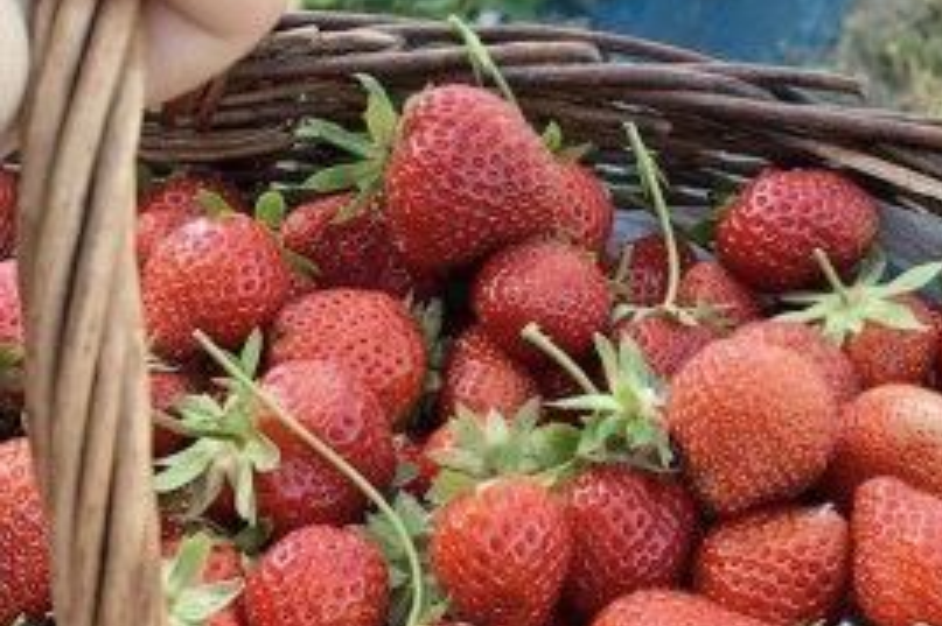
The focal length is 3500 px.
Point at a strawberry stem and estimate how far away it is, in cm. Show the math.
Position in the image: (327, 459)
Edge pixels: (201, 333), (421, 606)
Size in the image = √((421 − 201)² + (606 − 333)²) = 351 px
True size ≈ 5.9 cm
Depth = focal length × true size / size in the image = 3500 × 5.9 / 351 = 58.8 cm
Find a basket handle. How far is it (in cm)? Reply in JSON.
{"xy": [113, 582], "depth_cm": 43.7}
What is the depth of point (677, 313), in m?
0.650
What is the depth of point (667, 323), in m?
0.654
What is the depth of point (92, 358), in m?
0.435
